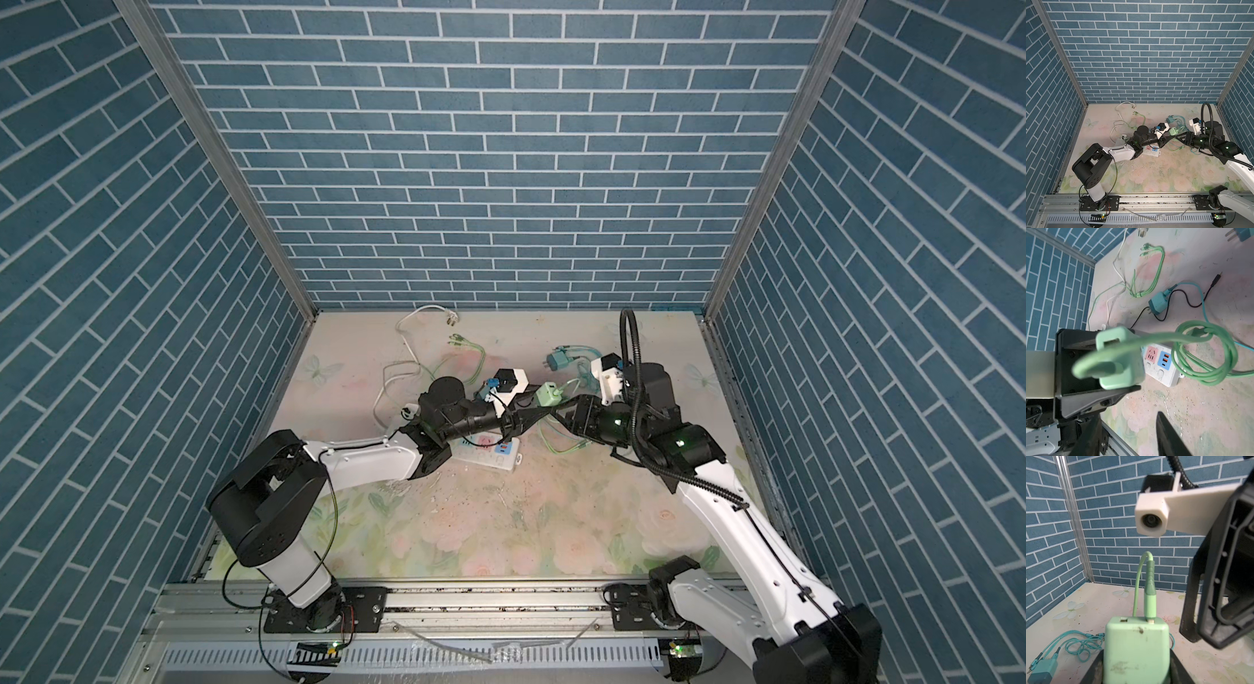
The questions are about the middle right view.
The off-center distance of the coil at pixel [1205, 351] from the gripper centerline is 165 millimeters right.
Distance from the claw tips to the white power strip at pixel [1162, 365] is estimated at 237 millimeters.
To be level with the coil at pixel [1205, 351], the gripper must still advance 177 millimeters.
